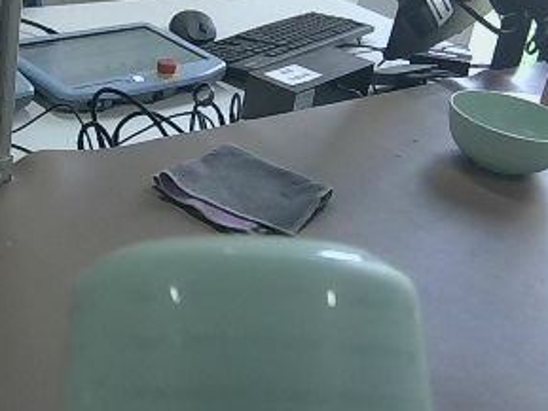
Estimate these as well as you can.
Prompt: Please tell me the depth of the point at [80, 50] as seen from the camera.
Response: 127.6 centimeters, roughly.

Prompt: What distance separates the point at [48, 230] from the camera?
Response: Depth: 69.0 centimeters.

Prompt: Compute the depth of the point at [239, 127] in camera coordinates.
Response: 94.9 centimeters or so.

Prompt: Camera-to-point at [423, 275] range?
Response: Its depth is about 74.8 centimeters.

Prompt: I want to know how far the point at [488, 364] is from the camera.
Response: Depth: 65.6 centimeters.

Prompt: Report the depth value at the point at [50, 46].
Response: Around 127.1 centimeters.

